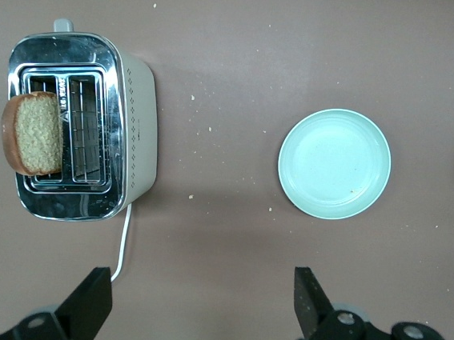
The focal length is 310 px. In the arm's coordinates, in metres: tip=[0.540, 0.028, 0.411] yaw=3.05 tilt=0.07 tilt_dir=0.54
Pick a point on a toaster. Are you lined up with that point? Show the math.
Toaster: pixel (133, 121)
Spot straight below the gripper: (231, 160)
Offset right in the picture ≈ -0.130 m
Offset up in the picture ≈ 0.076 m
Picture right, in the arm's axes = (cos(yaw), sin(yaw)) = (cos(3.05), sin(3.05)) = (-0.996, 0.091)
Picture up, in the arm's axes = (-sin(yaw), cos(yaw)) = (-0.091, -0.996)
Move = offset right * picture right + offset up * picture up = -0.130 * (-0.996, 0.091) + 0.076 * (-0.091, -0.996) = (0.123, -0.088) m
Goal = tip + move = (0.540, 0.028) + (0.123, -0.088) = (0.663, -0.060) m
Distance to move = sqrt(0.123^2 + (-0.088)^2) = 0.151 m
Lined up (within 0.02 m)? 0.151 >= 0.02, so no
